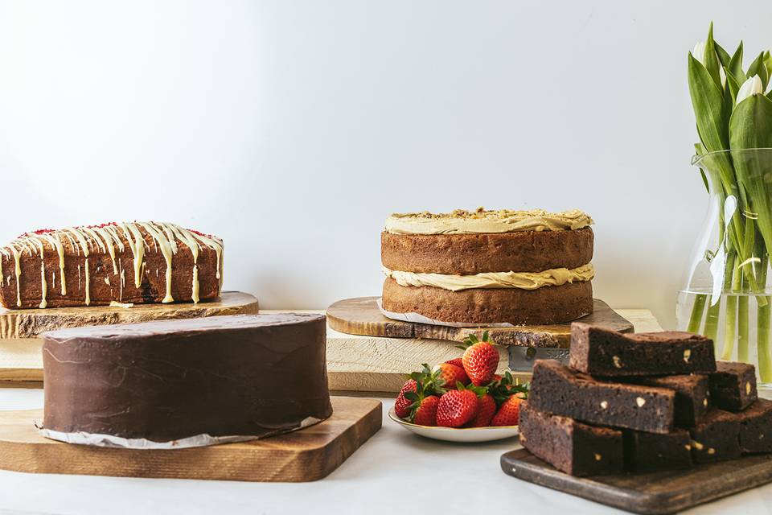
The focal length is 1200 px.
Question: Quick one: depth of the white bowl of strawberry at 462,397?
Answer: 1008 mm or so.

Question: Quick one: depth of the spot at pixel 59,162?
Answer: 1604 mm or so.

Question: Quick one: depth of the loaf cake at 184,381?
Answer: 972 mm or so.

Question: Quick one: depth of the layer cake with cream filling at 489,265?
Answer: 1194 mm or so.

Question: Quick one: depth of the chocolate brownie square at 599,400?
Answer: 904 mm or so.

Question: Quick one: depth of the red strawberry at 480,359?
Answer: 1039 mm or so.

